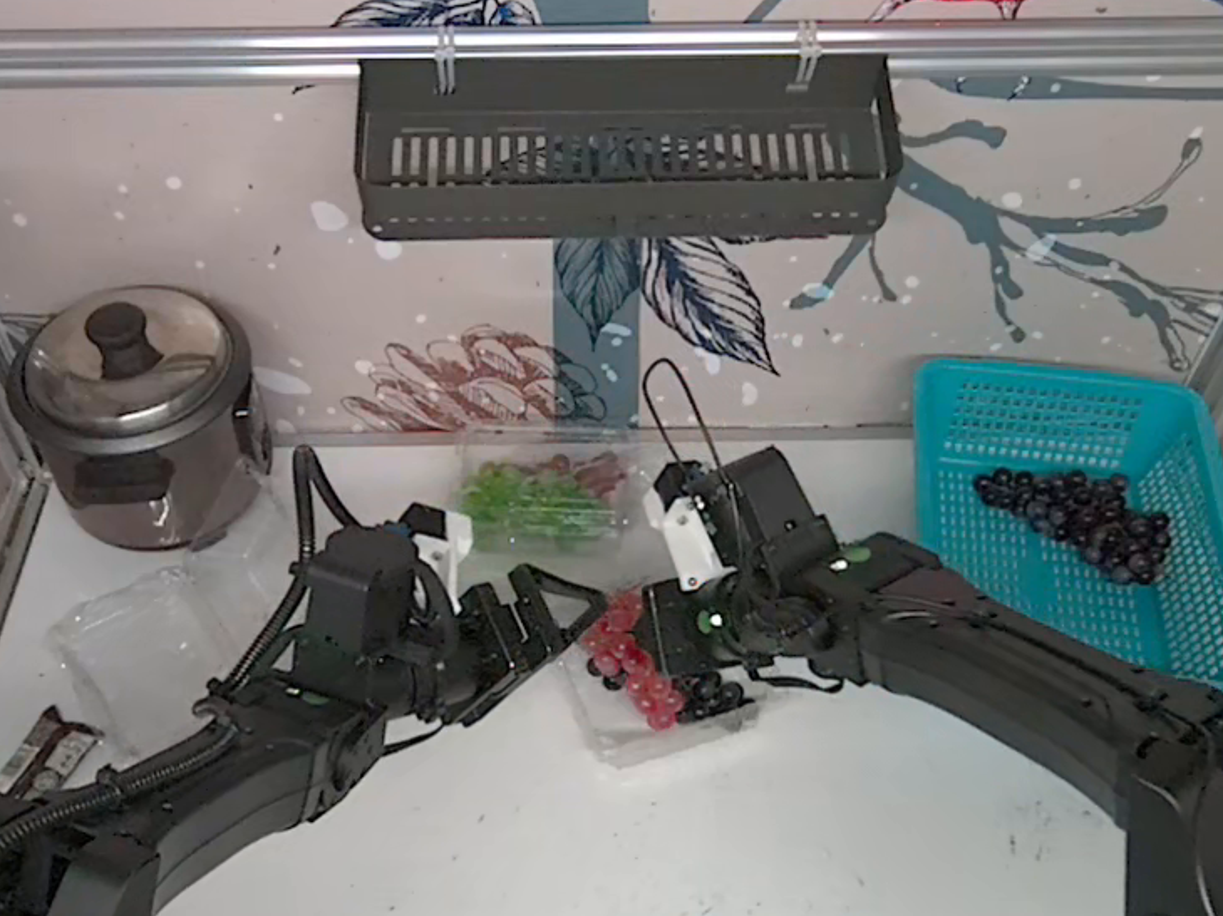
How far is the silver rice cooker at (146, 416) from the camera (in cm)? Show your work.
Edges: (35, 446), (257, 386)
Real size ~ 18.9 cm
Apparent size = sqrt((257 - 35)**2 + (446 - 386)**2) = 230 px
Focal length ~ 1220 px
Distance = focal length * real size / apparent size = 1220 * 18.9 / 230 = 100.3 cm
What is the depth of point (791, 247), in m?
1.129
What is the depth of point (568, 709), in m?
1.001
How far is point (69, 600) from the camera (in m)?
1.108
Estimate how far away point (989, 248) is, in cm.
112.9
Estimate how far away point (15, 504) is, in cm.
126.3
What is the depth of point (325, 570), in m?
0.711
